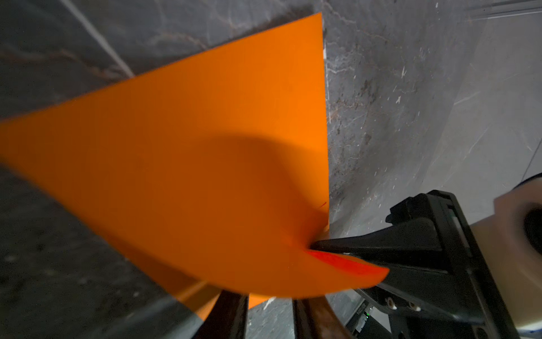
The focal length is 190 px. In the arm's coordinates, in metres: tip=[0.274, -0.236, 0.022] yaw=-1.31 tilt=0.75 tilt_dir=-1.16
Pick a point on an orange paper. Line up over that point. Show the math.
Orange paper: at (185, 158)
Where the gripper would land: (255, 257)
Offset right in the picture ~ -0.028 m
Offset up in the picture ~ 0.061 m
Picture right, in the arm's axes = (cos(yaw), sin(yaw)) = (cos(-1.31), sin(-1.31)) = (0.258, -0.966)
Picture up, in the arm's axes = (-sin(yaw), cos(yaw)) = (0.966, 0.258)
Move = offset right * picture right + offset up * picture up = -0.028 * (0.258, -0.966) + 0.061 * (0.966, 0.258) = (0.052, 0.043) m
Target = tip + move = (0.274, -0.236) + (0.052, 0.043) = (0.326, -0.193) m
Distance to move = sqrt(0.052**2 + 0.043**2) = 0.067 m
Lined up to begin with (within 0.02 m)? 0.067 >= 0.02, so no
